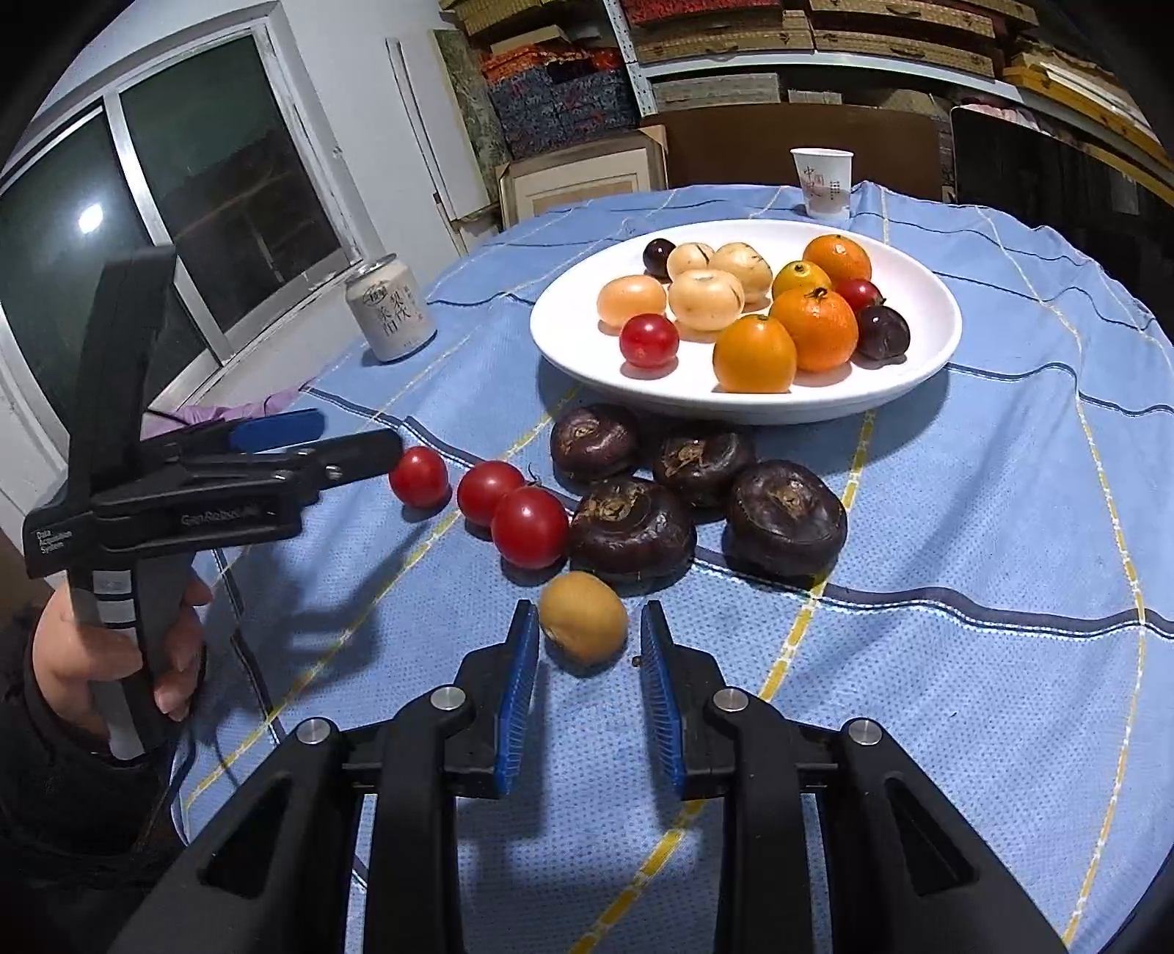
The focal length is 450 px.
width across the red cherry tomato @ (x=532, y=525): 29mm
width of the small tan round fruit @ (x=580, y=610) in scene: 30mm
nearer of the paper cup and the white plate: the white plate
depth to the red cherry tomato @ (x=532, y=525): 160mm
